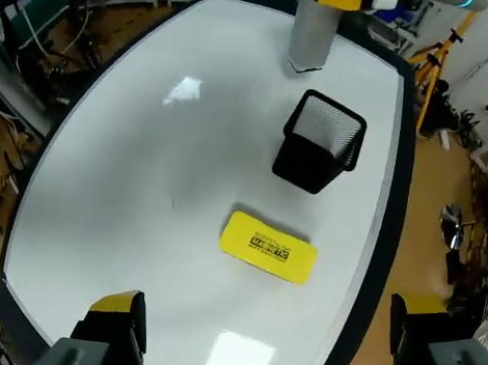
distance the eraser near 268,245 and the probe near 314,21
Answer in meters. I get 0.270 m.
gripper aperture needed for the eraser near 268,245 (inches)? About 1.9 in.
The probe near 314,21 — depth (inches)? Estimated at 7.3 in.
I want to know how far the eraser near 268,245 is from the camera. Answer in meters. I'd estimate 0.242 m.
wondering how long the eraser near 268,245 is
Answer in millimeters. around 110 mm
